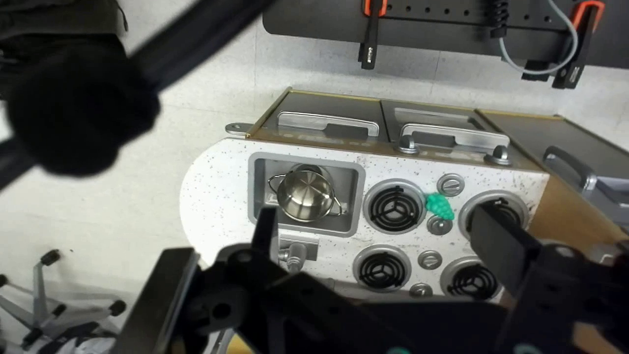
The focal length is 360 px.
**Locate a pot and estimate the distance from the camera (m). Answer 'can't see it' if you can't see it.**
(305, 195), 0.84 meters

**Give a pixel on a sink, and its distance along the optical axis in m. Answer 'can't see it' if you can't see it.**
(347, 175), 0.80 meters

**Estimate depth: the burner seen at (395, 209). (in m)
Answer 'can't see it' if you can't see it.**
0.78

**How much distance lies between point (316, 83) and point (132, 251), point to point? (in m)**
1.20

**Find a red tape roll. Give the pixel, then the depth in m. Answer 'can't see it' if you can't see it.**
can't see it

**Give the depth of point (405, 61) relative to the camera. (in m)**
1.23

